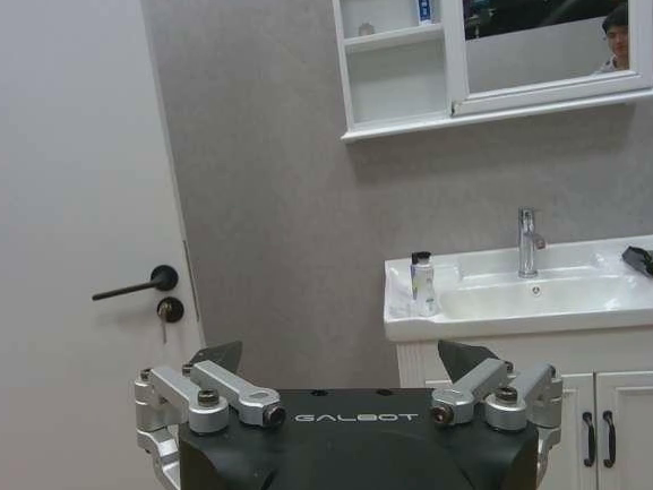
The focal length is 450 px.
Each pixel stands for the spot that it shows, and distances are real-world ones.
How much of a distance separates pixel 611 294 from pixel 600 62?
591 millimetres

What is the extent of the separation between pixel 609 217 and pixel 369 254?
68.3 cm

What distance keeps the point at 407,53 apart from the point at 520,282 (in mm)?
705

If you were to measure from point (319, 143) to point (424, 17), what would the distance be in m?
0.438

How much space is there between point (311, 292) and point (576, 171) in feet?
2.766

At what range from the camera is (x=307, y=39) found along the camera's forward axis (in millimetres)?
1287

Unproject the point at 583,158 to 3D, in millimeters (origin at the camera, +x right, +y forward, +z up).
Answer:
(713, 1248, 239)

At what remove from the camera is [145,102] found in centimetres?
81.4

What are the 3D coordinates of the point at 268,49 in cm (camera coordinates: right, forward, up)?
(-17.0, 130.8, 57.4)

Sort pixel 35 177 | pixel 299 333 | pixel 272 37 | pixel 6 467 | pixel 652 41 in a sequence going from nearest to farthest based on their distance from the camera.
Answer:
pixel 35 177, pixel 6 467, pixel 652 41, pixel 272 37, pixel 299 333

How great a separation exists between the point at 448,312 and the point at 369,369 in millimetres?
398

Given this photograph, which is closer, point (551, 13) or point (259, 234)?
point (551, 13)

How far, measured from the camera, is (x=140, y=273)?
858mm

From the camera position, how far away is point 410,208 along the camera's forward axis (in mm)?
1332

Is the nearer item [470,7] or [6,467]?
[6,467]

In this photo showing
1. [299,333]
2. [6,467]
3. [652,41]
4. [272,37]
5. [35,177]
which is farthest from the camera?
[299,333]

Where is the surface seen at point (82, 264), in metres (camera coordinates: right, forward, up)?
(-0.476, 0.857, -0.038)

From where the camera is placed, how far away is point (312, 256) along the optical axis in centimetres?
139.9

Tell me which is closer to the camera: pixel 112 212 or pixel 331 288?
pixel 112 212

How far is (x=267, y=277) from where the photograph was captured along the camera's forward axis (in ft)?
4.699

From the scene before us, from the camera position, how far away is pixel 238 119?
1.357m

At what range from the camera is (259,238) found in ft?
4.636

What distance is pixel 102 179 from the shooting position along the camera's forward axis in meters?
0.834
